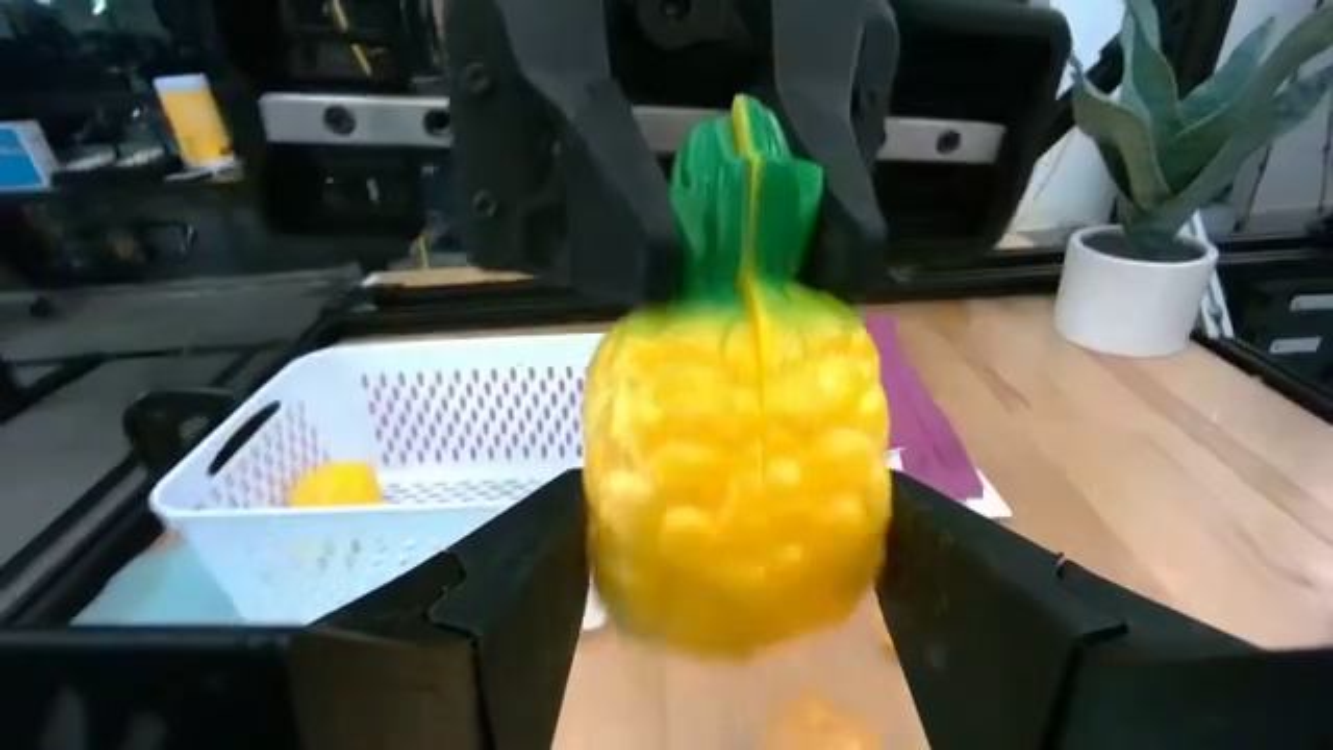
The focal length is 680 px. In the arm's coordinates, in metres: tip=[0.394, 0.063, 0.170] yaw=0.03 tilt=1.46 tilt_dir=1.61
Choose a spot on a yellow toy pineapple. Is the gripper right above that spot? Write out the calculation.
Yellow toy pineapple: at (734, 409)
Where the gripper would land: (734, 499)
Offset right in the image ≈ -0.001 m
Offset up in the image ≈ -0.016 m (as if seen from straight overhead; perspective puts the point's pixel above the landing spot)
Image right, in the arm's axes = (cos(yaw), sin(yaw)) = (cos(0.03), sin(0.03)) = (1.000, 0.030)
Image up, in the arm's axes = (-sin(yaw), cos(yaw)) = (-0.030, 1.000)
Move = offset right × image right + offset up × image up = -0.001 × (1.000, 0.030) + (-0.016) × (-0.030, 1.000) = (-0.001, -0.016) m
Goal = tip + move = (0.394, 0.063) + (-0.001, -0.016) = (0.393, 0.047) m
Distance to move = √((-0.001)² + (-0.016)²) = 0.016 m
Lined up (within 0.02 m)? 0.016 < 0.02, so yes
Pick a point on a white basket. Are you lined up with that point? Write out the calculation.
White basket: at (455, 413)
Where the gripper would land: (734, 499)
Offset right in the image ≈ -0.151 m
Offset up in the image ≈ 0.264 m
Image right, in the arm's axes = (cos(yaw), sin(yaw)) = (cos(0.03), sin(0.03)) = (1.000, 0.030)
Image up, in the arm's axes = (-sin(yaw), cos(yaw)) = (-0.030, 1.000)
Move = offset right × image right + offset up × image up = -0.151 × (1.000, 0.030) + 0.264 × (-0.030, 1.000) = (-0.159, 0.259) m
Goal = tip + move = (0.394, 0.063) + (-0.159, 0.259) = (0.235, 0.322) m
Distance to move = √((-0.159)² + 0.259²) = 0.304 m
Lined up (within 0.02 m)? 0.304 ≥ 0.02, so no
